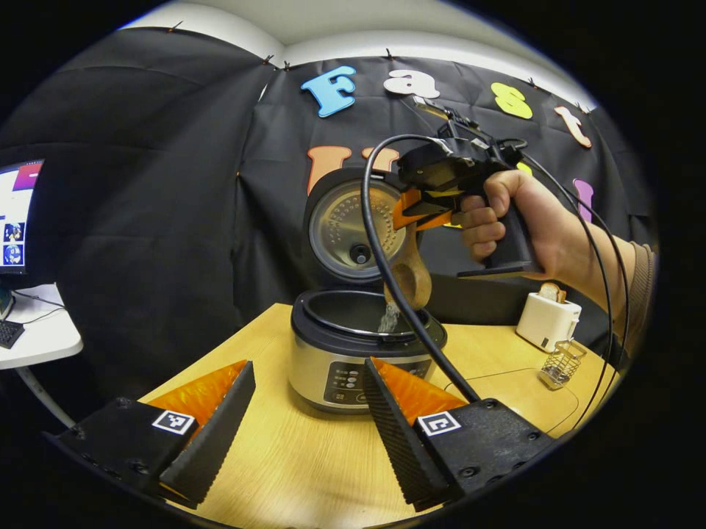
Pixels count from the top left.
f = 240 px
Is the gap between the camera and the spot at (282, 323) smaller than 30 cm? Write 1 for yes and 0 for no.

0

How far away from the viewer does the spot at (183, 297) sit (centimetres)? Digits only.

60.7

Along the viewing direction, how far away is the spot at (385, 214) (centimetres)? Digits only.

38.2

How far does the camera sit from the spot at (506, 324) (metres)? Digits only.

0.669

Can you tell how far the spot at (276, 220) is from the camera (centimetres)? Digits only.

72.2

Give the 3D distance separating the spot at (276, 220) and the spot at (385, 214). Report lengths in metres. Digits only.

0.461

